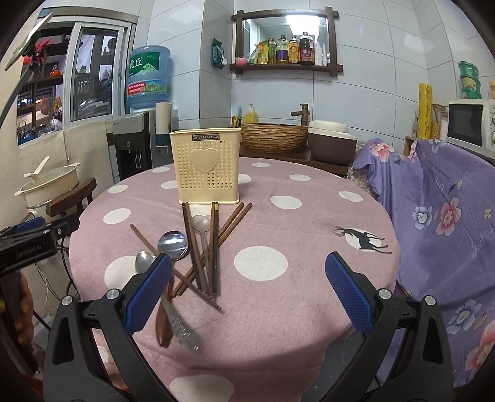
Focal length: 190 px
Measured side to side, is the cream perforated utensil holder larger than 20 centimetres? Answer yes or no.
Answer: no
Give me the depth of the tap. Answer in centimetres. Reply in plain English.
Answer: Roughly 105.9 centimetres.
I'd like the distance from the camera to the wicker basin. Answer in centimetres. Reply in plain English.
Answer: I'd estimate 87.1 centimetres.
